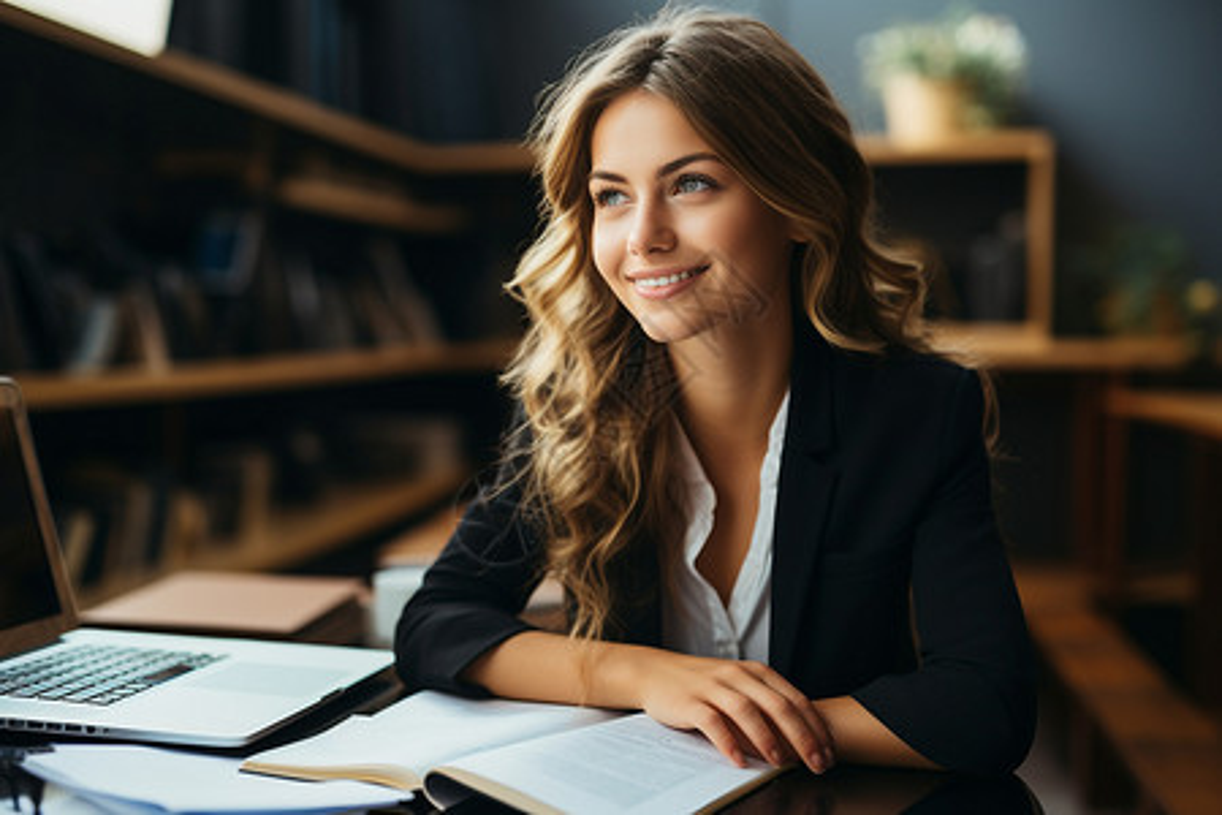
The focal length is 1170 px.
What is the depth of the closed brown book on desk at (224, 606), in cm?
132.5
